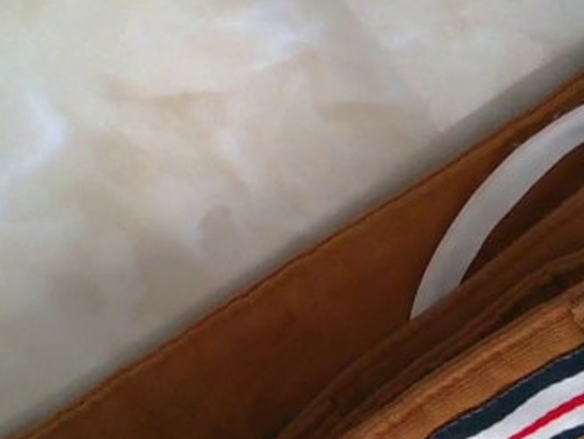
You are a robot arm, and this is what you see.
the spot at x=275, y=6 observed depth (centimeters)	12.4
Distance (the spot at x=275, y=6, the spot at x=543, y=38) (centimeters)	5.0
Distance (the spot at x=484, y=90, the spot at x=40, y=135) (centimeters)	8.1
